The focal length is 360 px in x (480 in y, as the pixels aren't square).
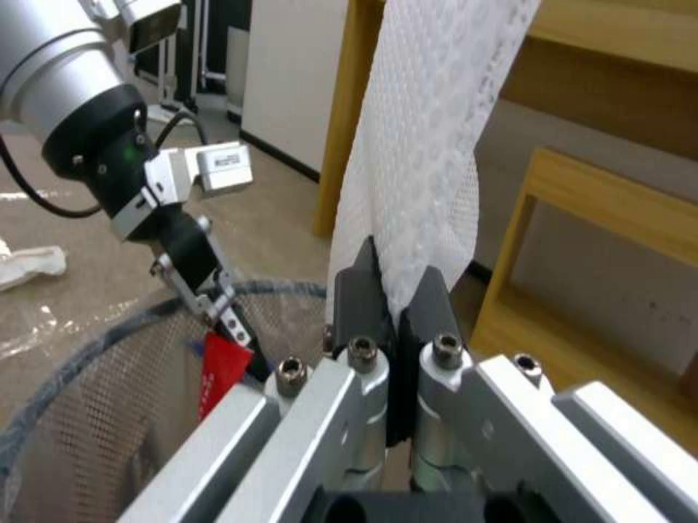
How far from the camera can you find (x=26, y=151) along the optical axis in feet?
4.678

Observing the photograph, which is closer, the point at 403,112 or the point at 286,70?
the point at 403,112

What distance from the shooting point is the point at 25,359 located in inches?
26.68

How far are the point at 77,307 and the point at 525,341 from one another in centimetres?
113.4

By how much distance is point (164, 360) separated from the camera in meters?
0.269

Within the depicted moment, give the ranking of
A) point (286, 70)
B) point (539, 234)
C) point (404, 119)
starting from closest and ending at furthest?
point (404, 119) → point (539, 234) → point (286, 70)

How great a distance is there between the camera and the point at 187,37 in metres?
2.479

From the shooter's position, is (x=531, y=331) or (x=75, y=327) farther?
(x=531, y=331)

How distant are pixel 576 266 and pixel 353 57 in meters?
0.991

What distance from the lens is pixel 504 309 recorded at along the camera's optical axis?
3.446 ft

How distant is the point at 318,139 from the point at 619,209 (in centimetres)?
148.4

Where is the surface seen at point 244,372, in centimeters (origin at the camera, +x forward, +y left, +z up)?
(27.2, 7.9, -6.4)

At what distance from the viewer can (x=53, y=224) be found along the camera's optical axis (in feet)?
3.422

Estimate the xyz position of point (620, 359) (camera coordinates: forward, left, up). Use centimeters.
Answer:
(103.0, -79.4, -21.6)

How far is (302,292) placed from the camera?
0.964 ft

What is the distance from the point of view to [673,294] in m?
1.157

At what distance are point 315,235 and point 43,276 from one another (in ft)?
2.895
